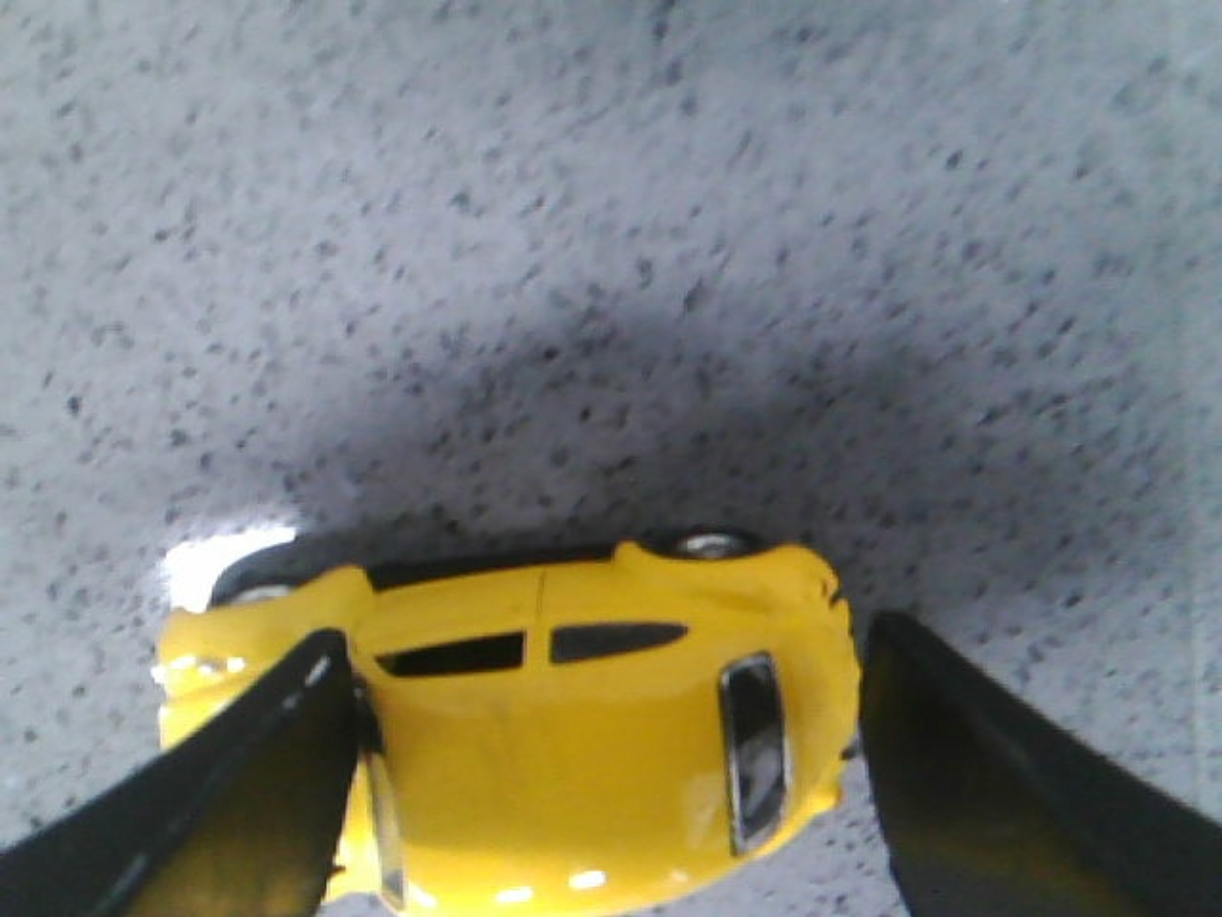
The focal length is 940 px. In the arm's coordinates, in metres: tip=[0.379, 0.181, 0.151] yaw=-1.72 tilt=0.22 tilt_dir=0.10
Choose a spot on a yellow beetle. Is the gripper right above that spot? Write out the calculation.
Yellow beetle: at (604, 730)
Spot straight below the gripper: (628, 694)
Gap right in the image: about -0.002 m
Gap up in the image: about 0.000 m
Image right, in the arm's axes = (cos(yaw), sin(yaw)) = (cos(-1.72), sin(-1.72)) = (-0.149, -0.989)
Image up, in the arm's axes = (-sin(yaw), cos(yaw)) = (0.989, -0.149)
Move = gap right * image right + gap up * image up = -0.002 * (-0.149, -0.989) + 0.000 * (0.989, -0.149) = (0.000, 0.002) m
Goal = tip + move = (0.379, 0.181) + (0.000, 0.002) = (0.379, 0.183) m
Length of the move = sqrt(0.000^2 + 0.002^2) = 0.002 m
Lined up (within 0.02 m)? 0.002 < 0.02, so yes
